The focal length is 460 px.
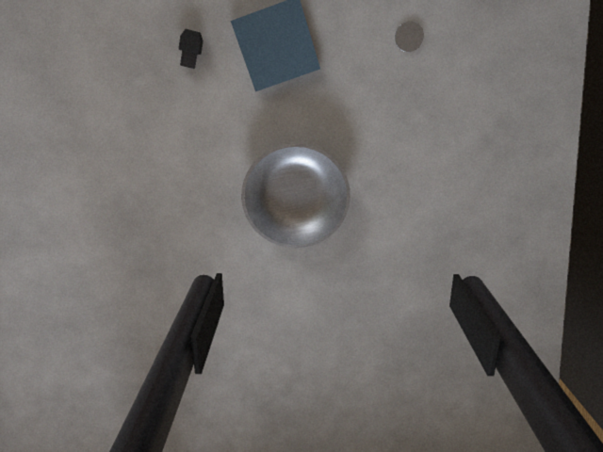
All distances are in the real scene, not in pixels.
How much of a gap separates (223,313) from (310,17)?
291mm

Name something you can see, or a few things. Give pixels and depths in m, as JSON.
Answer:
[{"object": "plug", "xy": [190, 47], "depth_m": 0.376}, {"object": "coin", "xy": [409, 36], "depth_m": 0.384}, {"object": "tile", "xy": [276, 44], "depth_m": 0.379}, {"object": "bowl", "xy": [295, 195], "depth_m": 0.428}]

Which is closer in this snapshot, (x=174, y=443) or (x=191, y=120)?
(x=191, y=120)

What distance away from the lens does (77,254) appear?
1.471ft

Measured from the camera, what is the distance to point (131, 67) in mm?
390

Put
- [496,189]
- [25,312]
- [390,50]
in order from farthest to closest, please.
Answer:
[25,312] → [496,189] → [390,50]

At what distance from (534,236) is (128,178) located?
39.2 centimetres

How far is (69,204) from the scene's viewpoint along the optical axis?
431mm

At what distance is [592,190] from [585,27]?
1.714ft

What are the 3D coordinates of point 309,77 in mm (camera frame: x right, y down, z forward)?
(7, -127, 396)

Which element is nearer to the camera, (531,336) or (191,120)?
(191,120)

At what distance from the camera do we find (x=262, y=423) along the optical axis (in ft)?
1.723

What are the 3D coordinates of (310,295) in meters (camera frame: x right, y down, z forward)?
(0.009, 0.070, 0.469)

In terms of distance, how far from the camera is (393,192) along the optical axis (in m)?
0.433

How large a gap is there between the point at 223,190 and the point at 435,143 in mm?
199

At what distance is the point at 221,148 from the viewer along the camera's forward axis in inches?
16.36

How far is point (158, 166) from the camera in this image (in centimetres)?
42.0

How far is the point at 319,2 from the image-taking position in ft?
1.233
